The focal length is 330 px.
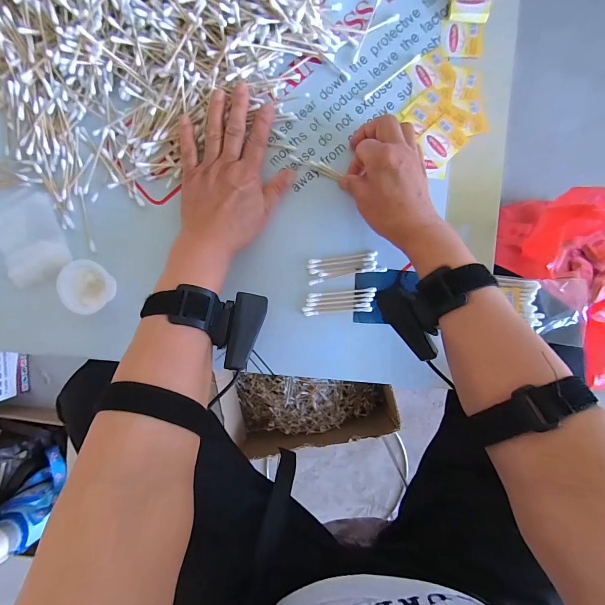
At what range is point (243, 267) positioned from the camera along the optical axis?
1.193ft

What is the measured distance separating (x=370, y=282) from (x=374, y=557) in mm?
298

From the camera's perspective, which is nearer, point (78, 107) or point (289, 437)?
point (78, 107)

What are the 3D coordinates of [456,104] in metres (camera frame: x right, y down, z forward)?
(0.164, -0.210, 0.352)

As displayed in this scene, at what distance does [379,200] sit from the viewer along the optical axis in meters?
0.297

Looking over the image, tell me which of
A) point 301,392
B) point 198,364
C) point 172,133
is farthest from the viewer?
point 301,392

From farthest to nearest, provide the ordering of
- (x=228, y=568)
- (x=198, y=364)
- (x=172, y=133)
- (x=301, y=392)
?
1. (x=301, y=392)
2. (x=172, y=133)
3. (x=228, y=568)
4. (x=198, y=364)

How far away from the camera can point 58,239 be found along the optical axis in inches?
13.91

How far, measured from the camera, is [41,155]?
0.353 meters

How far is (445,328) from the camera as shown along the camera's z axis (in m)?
0.268

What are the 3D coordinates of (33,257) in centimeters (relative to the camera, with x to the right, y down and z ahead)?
(-28.5, -4.8, 35.1)

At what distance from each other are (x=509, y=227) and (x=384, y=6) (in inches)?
23.49

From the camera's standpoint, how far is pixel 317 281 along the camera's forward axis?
360mm

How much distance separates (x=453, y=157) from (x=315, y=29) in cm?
19.2

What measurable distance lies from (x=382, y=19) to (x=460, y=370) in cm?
36.6

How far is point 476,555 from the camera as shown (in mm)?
315

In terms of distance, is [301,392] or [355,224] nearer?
[355,224]

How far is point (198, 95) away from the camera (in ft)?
1.116

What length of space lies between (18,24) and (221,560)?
1.790 ft

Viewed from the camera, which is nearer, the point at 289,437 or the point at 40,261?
the point at 40,261

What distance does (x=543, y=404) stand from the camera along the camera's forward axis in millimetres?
209

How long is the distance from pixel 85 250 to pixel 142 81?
0.616 ft

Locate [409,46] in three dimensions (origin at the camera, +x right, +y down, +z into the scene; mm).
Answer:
(114, -273, 352)
